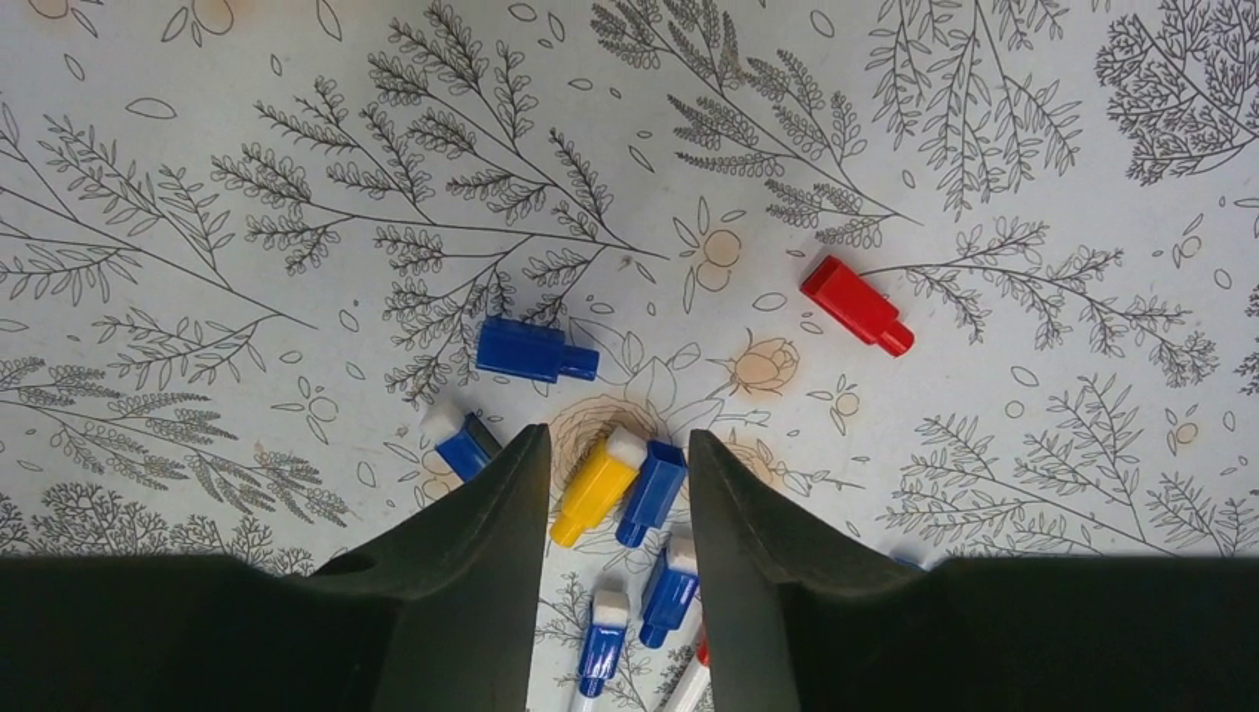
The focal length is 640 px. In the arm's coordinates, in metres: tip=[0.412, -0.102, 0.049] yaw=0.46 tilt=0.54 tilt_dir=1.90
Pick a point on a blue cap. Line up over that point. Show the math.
Blue cap: pixel (662, 473)
Spot straight below the gripper: (614, 377)
Offset right in the image ≈ 0.014 m
Offset up in the image ≈ -0.026 m
Image right, in the arm's axes = (cos(yaw), sin(yaw)) = (cos(0.46), sin(0.46)) = (0.896, 0.444)
Image up, in the arm's axes = (-sin(yaw), cos(yaw)) = (-0.444, 0.896)
Move = offset right × image right + offset up × image up = 0.014 × (0.896, 0.444) + (-0.026) × (-0.444, 0.896) = (0.024, -0.017) m
Target = tip + move = (0.412, -0.102) + (0.024, -0.017) = (0.436, -0.119) m
Distance to move = √(0.024² + (-0.017)²) = 0.029 m
Lined up before the move (within 0.02 m)? 0.029 ≥ 0.02, so no
